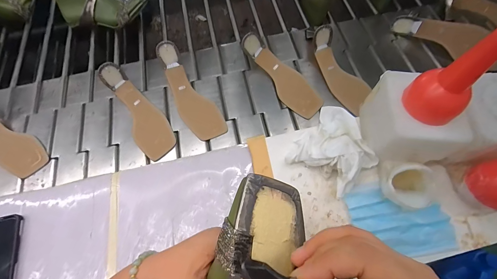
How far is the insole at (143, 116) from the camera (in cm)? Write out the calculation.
Endpoints: (109, 62), (161, 158)
Physical size ≈ 23.0 cm
Size in the image = √((161 - 109)² + (158 - 62)²) = 109 px
Focal length ≈ 250 px
Depth = focal length · physical size / size in the image = 250 · 23.0 / 109 = 52.8 cm
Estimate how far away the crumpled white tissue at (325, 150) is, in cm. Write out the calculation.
Endpoints: (338, 107), (290, 164)
Physical size ≈ 12.8 cm
Size in the image = √((338 - 290)² + (164 - 107)²) = 75 px
Depth = focal length · physical size / size in the image = 250 · 12.8 / 75 = 42.7 cm
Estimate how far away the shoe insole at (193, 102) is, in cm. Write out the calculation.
Endpoints: (156, 46), (217, 137)
Physical size ≈ 24.3 cm
Size in the image = √((217 - 156)² + (137 - 46)²) = 110 px
Depth = focal length · physical size / size in the image = 250 · 24.3 / 110 = 55.2 cm
